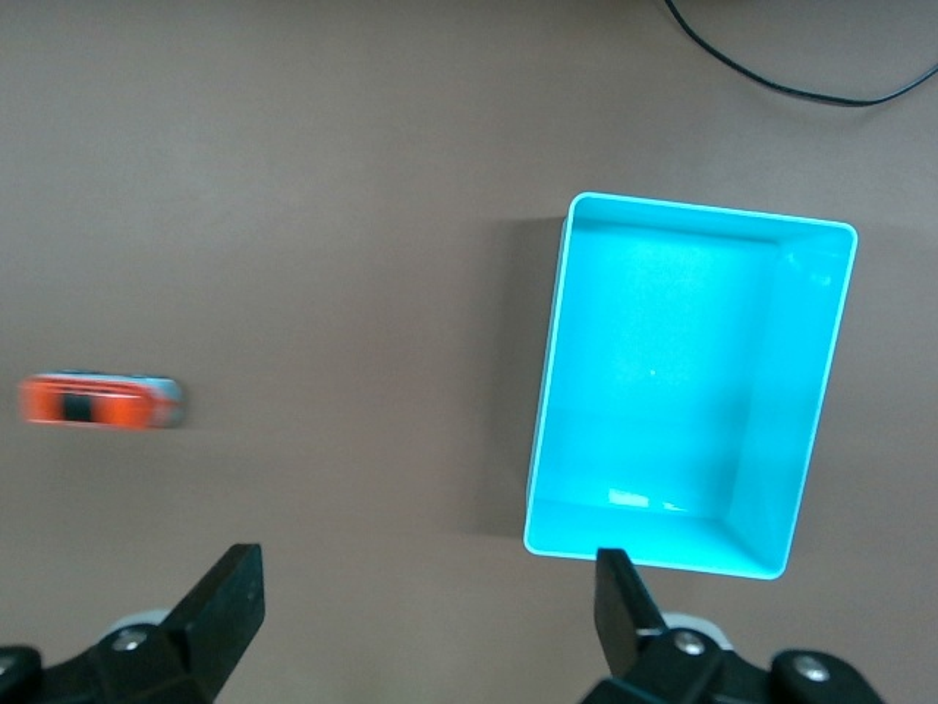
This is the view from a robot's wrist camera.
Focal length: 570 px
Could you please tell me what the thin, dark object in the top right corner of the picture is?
It looks like a black cable.

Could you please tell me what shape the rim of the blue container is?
It is a rectangle with rounded corners.

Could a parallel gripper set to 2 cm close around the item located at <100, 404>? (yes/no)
No

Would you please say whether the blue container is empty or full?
The blue container is empty.

